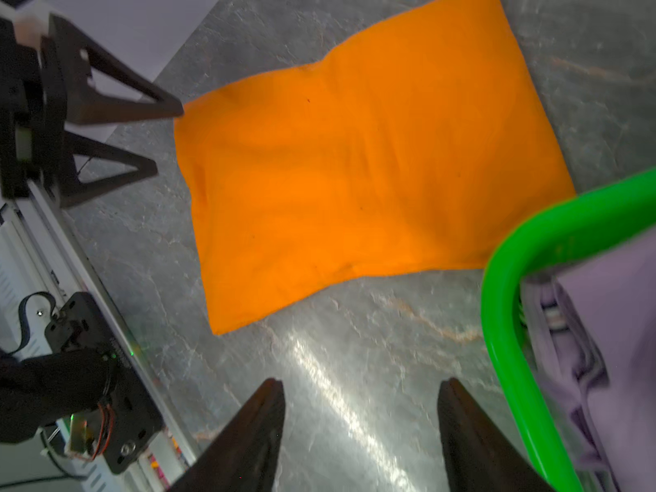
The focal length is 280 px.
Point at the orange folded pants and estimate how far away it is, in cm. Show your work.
Location: (358, 170)
Edges: (195, 238), (540, 102)
Size in pixels = sqrt((540 - 195)^2 + (238 - 102)^2) = 371 px
Real size ≈ 36.1 cm
Distance = focal length * real size / size in pixels = 280 * 36.1 / 371 = 27.2 cm
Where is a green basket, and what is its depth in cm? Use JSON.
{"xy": [513, 340], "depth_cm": 14.7}
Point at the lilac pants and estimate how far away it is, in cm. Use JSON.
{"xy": [652, 340], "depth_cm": 14.5}
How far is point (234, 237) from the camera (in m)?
0.288
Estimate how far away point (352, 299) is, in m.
0.269
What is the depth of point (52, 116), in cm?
16.3
